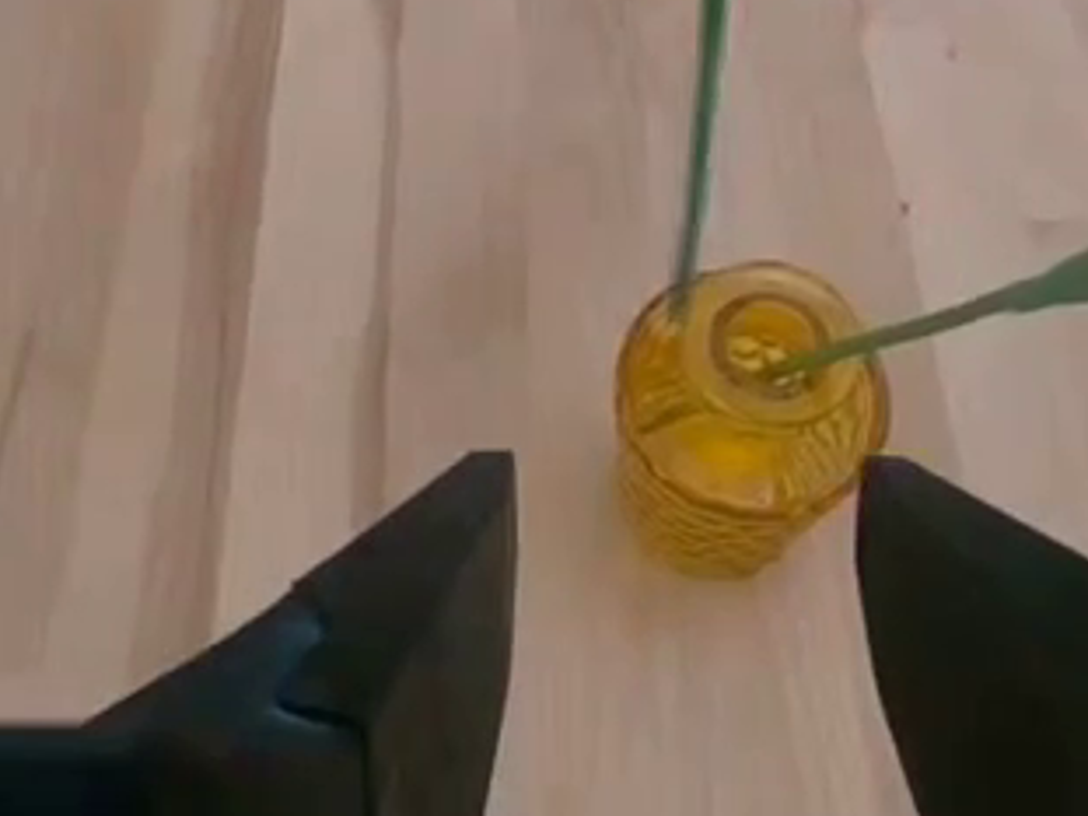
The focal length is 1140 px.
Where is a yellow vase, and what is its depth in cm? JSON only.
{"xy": [743, 446], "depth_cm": 27.6}
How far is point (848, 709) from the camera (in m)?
0.331
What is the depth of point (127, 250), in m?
0.393
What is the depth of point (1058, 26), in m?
0.478
